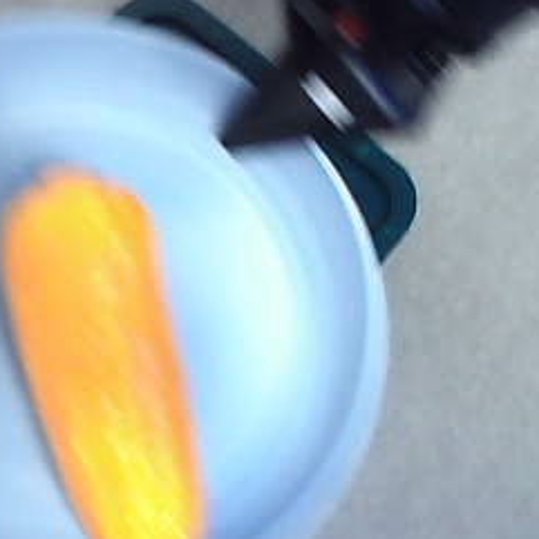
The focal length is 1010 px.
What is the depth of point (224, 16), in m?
0.481
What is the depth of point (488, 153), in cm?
49.0
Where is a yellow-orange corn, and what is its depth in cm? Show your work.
Position in the image: (92, 327)
Edge pixels: (33, 401), (180, 372)
Size in pixels = √((180 − 33)² + (401 − 372)²) = 150 px
Physical size ≈ 5.0 cm
Depth = focal length × physical size / size in pixels = 1010 × 5.0 / 150 = 33.7 cm
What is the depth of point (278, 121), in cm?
35.1
